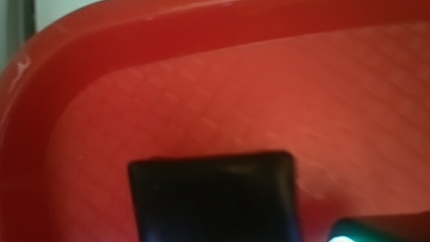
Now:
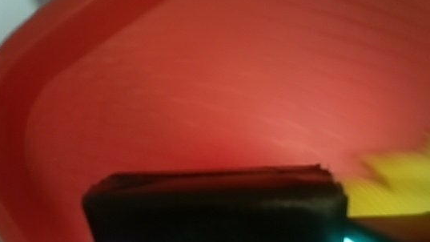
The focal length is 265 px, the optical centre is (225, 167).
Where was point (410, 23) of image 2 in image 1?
out of view
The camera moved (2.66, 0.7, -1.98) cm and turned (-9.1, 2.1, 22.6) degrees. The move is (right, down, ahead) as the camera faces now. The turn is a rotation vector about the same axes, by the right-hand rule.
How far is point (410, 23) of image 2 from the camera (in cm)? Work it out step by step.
Same point in image 1: out of view, so can't triangulate
Depth by eye ≈ 10.8 cm
